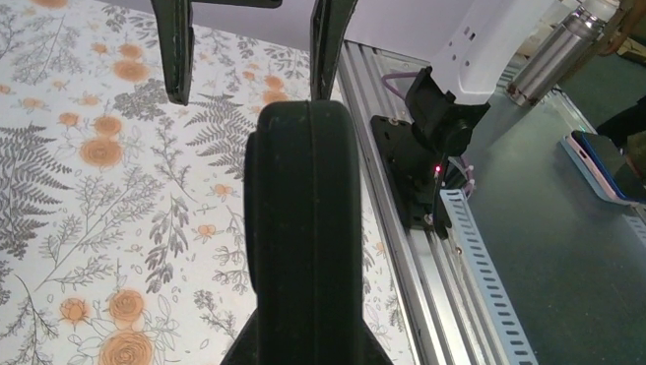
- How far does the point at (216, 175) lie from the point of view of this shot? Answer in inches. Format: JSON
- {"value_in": 18.6}
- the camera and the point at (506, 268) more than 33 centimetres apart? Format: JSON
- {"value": true}
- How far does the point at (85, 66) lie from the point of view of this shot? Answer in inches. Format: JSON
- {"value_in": 19.8}
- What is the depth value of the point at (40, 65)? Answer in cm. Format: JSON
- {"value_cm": 47.6}
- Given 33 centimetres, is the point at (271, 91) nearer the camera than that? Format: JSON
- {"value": false}
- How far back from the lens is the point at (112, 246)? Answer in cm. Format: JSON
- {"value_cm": 37.5}
